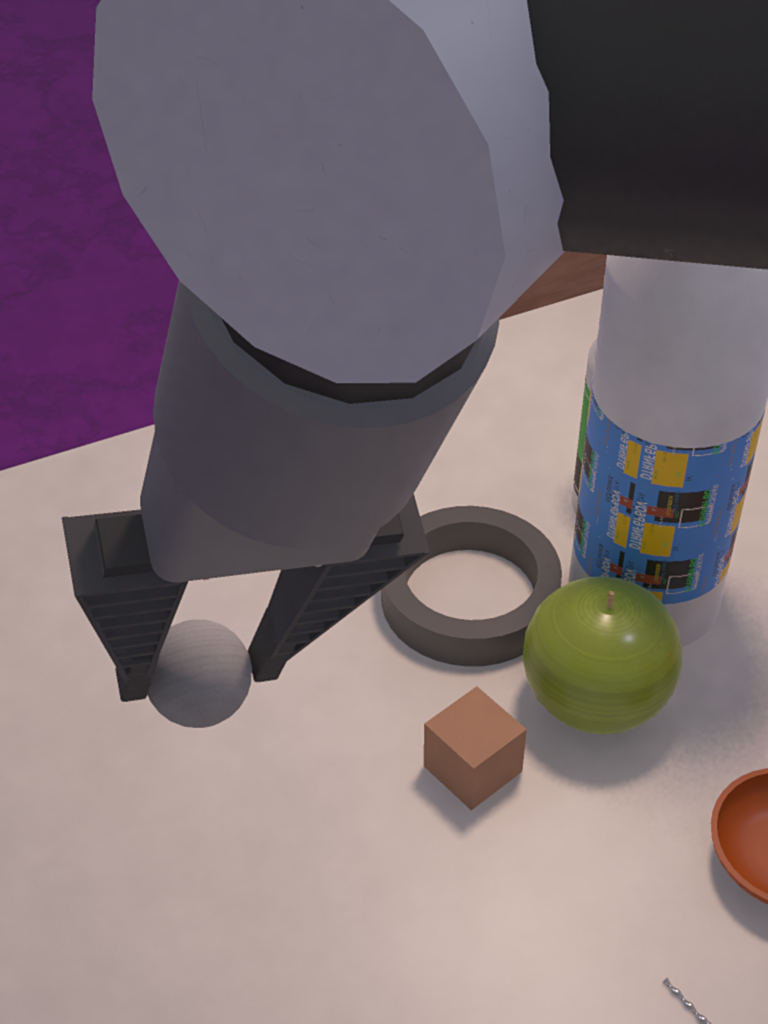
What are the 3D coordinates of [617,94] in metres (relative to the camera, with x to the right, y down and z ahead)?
(0.035, -0.063, 0.225)

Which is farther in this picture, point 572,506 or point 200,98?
point 572,506

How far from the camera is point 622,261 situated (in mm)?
698

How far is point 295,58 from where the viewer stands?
23.2 cm

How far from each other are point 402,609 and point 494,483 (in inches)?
5.54

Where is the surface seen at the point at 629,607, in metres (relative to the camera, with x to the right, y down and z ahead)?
(0.125, 0.049, 0.766)

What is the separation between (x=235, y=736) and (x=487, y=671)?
0.144 m

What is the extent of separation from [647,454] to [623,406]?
0.092ft

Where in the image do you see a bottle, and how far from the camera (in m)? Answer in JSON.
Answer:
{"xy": [672, 430], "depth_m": 0.727}

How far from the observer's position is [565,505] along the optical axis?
0.926 metres

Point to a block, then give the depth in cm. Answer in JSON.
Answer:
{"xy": [474, 747], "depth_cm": 75.3}

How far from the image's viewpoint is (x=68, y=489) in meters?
0.939

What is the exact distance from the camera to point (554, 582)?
848mm

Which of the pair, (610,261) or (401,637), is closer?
(610,261)

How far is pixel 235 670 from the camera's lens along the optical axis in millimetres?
541

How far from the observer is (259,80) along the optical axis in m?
0.239

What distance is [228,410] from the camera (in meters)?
0.332

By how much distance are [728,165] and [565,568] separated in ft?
2.215

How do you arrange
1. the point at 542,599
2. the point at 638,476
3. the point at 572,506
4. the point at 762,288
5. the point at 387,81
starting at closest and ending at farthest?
the point at 387,81 < the point at 762,288 < the point at 638,476 < the point at 542,599 < the point at 572,506
